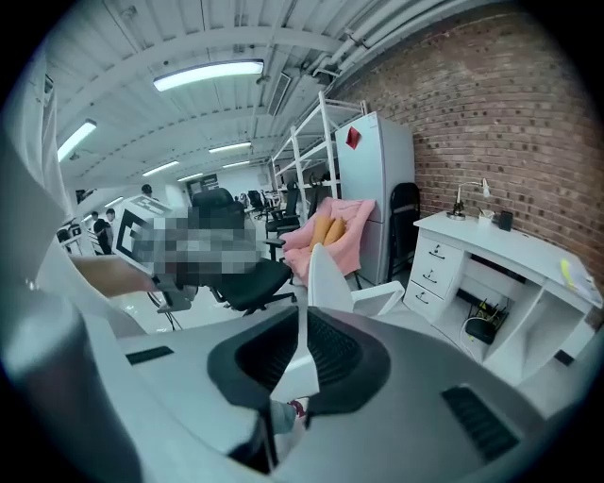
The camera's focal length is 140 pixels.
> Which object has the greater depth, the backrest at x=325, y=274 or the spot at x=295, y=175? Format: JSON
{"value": "spot at x=295, y=175"}
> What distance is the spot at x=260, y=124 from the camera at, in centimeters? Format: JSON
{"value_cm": 319.1}
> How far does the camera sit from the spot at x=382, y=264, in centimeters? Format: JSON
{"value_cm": 120.6}
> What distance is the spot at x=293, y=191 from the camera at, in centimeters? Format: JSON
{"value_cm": 233.8}
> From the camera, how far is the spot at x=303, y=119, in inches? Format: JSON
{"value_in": 103.9}
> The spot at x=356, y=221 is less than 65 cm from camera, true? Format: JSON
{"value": false}
